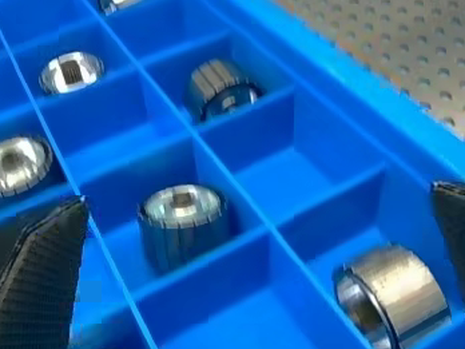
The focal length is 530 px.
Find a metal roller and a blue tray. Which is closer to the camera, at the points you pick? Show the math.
Metal roller: pixel (183, 221), depth ≈ 18.3 cm
Blue tray: pixel (325, 167), depth ≈ 22.5 cm
Comparison: 18.3 < 22.5
Answer: metal roller
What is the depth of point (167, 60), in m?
0.249
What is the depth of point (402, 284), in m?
0.155
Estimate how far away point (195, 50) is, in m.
0.253
